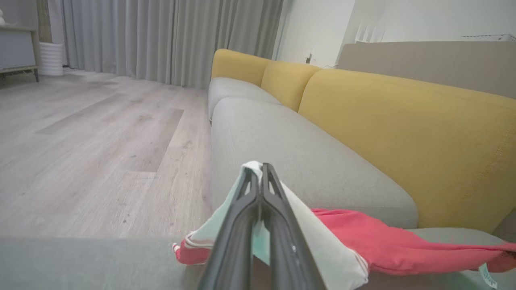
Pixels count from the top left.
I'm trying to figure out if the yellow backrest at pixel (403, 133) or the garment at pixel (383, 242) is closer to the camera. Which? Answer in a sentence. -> Measured from the camera, the closer of the yellow backrest at pixel (403, 133) and the garment at pixel (383, 242) is the garment.
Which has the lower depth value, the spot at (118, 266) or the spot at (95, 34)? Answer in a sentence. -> Of the spot at (118, 266) and the spot at (95, 34), the camera is closer to the spot at (118, 266).
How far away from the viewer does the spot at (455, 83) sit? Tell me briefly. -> The spot at (455, 83) is at a depth of 31.0 inches.
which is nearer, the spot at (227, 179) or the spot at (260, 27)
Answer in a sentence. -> Between the spot at (260, 27) and the spot at (227, 179), the nearer to the camera turns out to be the spot at (227, 179).
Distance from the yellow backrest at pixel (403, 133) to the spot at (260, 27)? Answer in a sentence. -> The direct distance between the spot at (260, 27) and the yellow backrest at pixel (403, 133) works out to 121.8 inches.
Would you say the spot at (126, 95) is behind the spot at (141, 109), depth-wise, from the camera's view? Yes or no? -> Yes
